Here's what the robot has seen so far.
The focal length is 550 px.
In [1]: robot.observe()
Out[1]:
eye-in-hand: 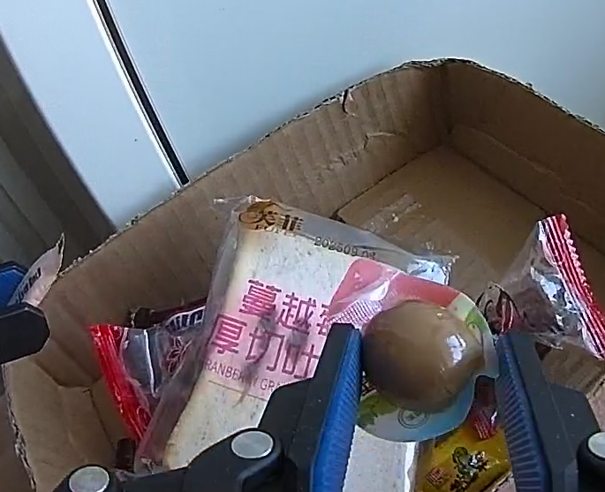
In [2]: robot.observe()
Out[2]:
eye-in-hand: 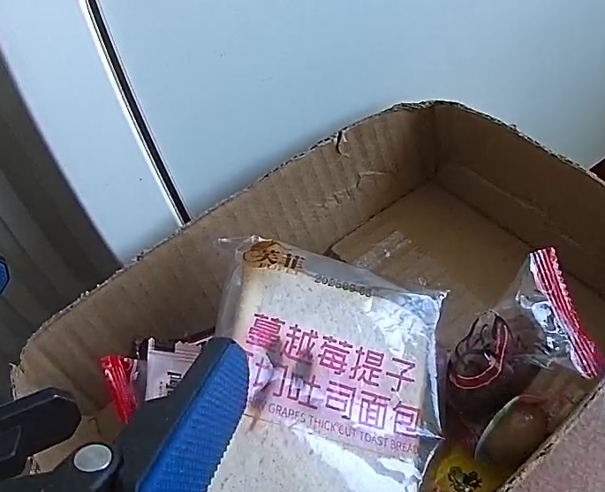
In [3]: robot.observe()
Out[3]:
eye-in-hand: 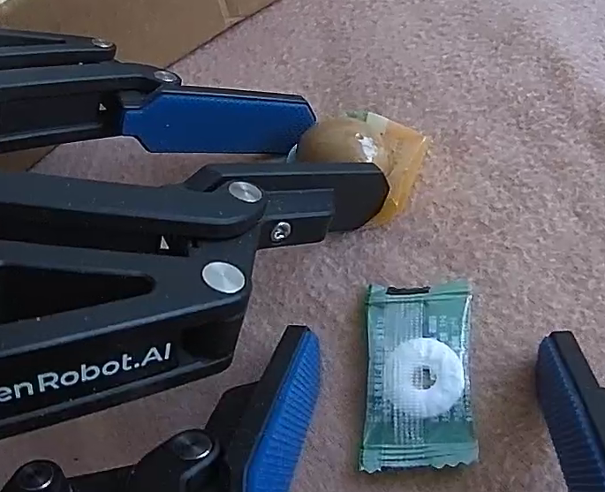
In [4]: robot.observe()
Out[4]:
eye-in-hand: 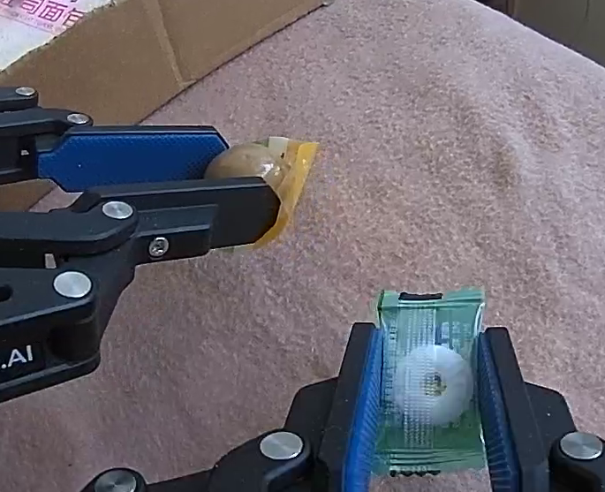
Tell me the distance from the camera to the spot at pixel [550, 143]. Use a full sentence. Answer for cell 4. The estimated depth of the spot at pixel [550, 143] from the camera is 184mm.
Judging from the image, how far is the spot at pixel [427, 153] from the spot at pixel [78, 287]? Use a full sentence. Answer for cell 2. As the crow flies, the spot at pixel [427, 153] to the spot at pixel [78, 287] is 297mm.
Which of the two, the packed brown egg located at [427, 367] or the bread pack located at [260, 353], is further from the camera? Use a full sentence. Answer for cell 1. Of the packed brown egg located at [427, 367] and the bread pack located at [260, 353], the more distant from the viewpoint is the bread pack.
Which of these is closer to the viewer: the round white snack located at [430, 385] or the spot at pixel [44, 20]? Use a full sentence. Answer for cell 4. Out of the round white snack located at [430, 385] and the spot at pixel [44, 20], closest to the camera is the round white snack located at [430, 385].
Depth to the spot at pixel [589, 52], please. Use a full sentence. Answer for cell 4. The z-distance from the camera to the spot at pixel [589, 52] is 604mm.
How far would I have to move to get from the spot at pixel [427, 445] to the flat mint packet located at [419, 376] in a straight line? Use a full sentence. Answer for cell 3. The spot at pixel [427, 445] and the flat mint packet located at [419, 376] sit about 16mm from each other.
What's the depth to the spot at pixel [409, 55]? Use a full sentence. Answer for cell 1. The camera's distance to the spot at pixel [409, 55] comes out to 279mm.
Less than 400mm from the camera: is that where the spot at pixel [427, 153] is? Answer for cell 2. Yes.
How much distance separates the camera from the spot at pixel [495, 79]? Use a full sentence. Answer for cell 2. The scene depth at the spot at pixel [495, 79] is 330mm.
